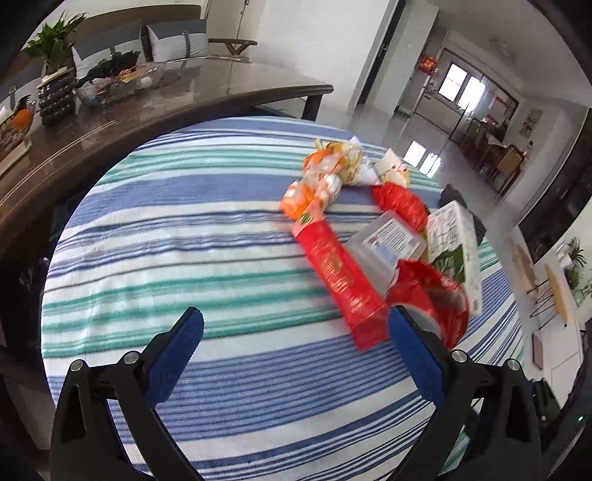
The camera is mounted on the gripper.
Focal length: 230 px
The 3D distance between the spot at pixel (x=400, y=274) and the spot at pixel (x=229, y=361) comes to 133 millimeters.
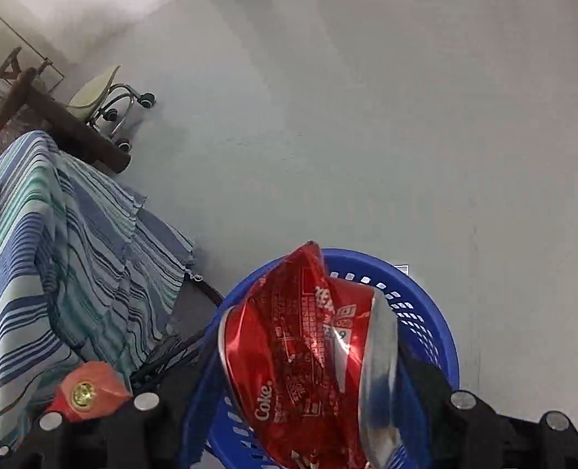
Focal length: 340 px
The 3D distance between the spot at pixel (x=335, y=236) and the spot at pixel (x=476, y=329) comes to 306 millimeters.
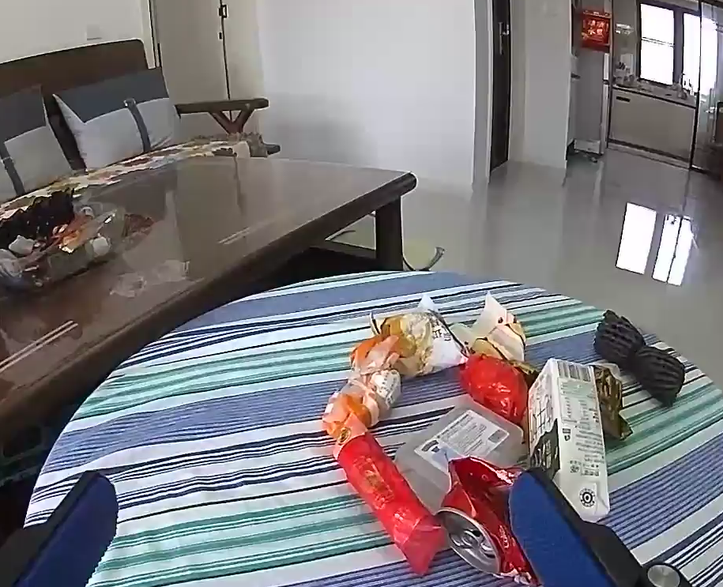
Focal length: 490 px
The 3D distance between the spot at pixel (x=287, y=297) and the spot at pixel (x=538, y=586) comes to 439 millimeters.
